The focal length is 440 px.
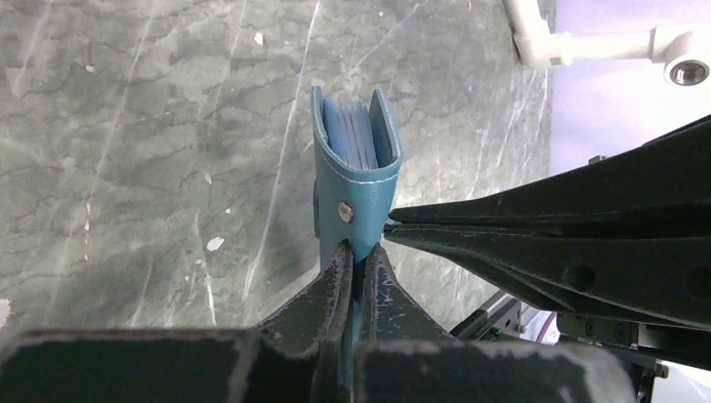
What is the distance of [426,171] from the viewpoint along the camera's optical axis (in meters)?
0.33

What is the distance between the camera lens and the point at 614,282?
4.68 inches

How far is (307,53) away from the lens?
22.9cm

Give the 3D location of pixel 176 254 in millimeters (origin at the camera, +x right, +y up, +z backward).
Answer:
(-72, -22, -184)

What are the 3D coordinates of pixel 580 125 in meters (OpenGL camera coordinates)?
(0.318, 0.107, -0.604)

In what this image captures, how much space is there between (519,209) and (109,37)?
0.501 feet

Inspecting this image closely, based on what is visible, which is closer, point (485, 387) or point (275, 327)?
point (485, 387)

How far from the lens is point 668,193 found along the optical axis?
0.11m

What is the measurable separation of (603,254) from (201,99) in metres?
0.16

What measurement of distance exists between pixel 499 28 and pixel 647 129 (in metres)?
0.29

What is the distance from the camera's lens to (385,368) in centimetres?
3.2

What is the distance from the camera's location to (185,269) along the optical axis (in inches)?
7.40

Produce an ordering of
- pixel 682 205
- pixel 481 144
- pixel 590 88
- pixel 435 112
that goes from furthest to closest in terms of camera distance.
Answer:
pixel 590 88
pixel 481 144
pixel 435 112
pixel 682 205

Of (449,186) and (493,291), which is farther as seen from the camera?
(493,291)

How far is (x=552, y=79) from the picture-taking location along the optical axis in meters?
0.56

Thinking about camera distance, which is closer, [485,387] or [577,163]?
[485,387]

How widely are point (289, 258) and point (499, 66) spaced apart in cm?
30.4

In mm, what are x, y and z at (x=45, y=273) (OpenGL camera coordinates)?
(-101, -23, -149)

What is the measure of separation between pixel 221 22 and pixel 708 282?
7.54 inches

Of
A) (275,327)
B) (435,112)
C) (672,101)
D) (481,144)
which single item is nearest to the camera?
(275,327)

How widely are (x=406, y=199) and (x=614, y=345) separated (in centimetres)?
18.0

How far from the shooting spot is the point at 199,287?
193 millimetres

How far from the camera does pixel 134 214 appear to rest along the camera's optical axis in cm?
16.9
